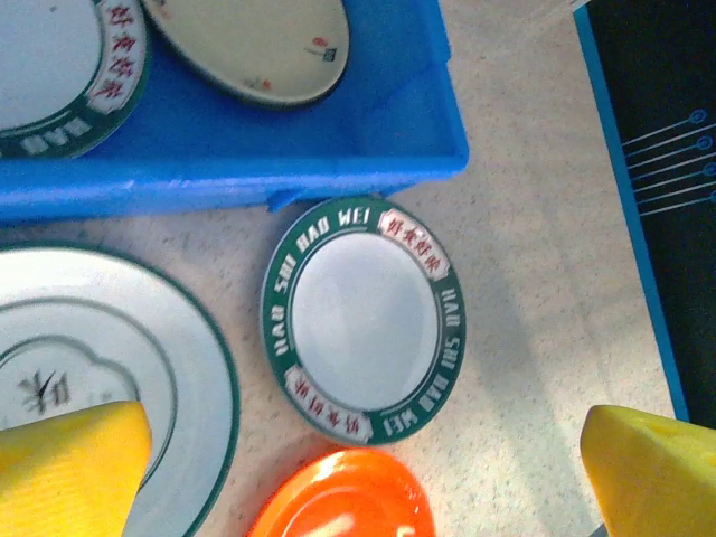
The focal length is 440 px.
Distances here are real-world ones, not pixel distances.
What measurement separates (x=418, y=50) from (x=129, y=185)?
0.21 m

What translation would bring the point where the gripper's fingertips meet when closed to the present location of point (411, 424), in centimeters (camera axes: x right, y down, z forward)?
(3.8, 8.1, 22.7)

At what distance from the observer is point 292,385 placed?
0.909 feet

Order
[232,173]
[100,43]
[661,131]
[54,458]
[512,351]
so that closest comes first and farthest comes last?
[54,458]
[232,173]
[100,43]
[512,351]
[661,131]

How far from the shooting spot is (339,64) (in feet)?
1.07

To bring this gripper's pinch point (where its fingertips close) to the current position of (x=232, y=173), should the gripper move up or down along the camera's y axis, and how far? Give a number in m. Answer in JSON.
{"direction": "up", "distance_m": 0.075}

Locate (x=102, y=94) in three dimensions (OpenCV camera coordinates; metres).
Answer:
(-0.141, -0.096, 0.237)

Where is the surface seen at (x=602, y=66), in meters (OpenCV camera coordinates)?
(0.374, -0.308, 0.658)

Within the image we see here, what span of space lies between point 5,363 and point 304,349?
16.1cm

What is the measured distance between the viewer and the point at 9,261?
207 millimetres

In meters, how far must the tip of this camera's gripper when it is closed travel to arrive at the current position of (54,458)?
0.06

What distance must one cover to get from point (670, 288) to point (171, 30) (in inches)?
27.44

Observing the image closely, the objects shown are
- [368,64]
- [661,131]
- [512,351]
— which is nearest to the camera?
[368,64]

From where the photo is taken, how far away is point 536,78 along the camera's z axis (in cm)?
53.7

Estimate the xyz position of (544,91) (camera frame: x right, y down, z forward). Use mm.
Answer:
(234, -222, 542)

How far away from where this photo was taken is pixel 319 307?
1.012 ft

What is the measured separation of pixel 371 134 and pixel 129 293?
20.4 cm

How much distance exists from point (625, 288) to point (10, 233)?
643 millimetres

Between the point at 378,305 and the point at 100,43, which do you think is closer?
the point at 100,43

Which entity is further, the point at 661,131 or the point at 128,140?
the point at 661,131

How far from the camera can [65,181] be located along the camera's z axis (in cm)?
15.5

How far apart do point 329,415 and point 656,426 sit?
0.23 metres

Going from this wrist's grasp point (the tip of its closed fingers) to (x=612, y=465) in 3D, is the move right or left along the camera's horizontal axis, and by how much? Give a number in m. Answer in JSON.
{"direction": "right", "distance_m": 0.048}

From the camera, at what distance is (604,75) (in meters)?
0.66

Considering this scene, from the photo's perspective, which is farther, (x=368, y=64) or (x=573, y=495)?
(x=573, y=495)

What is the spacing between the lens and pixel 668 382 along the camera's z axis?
1.990 ft

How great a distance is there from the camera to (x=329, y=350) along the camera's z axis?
0.31 m
